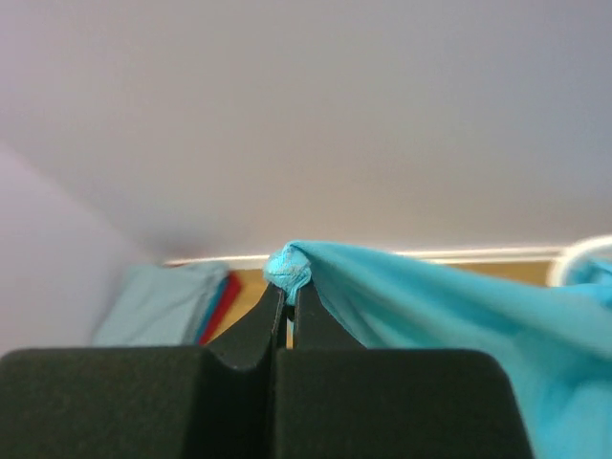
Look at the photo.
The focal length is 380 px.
Query: I'd like the distance from the camera to pixel (297, 311).
Result: Pixel (297, 311) sits about 102 mm away.
Query: Okay, pixel (302, 286) versus pixel (338, 205): which one's closer to the camera?
Result: Pixel (302, 286) is the nearer one.
Query: Estimate the distance from the camera to pixel (290, 182).
Result: Roughly 601 mm.
Query: Please tell me the depth of pixel (161, 188) as seen from the camera.
Result: Approximately 710 mm.
Query: Check: pixel (11, 338) nearer than 2000 mm to camera?
Result: Yes.
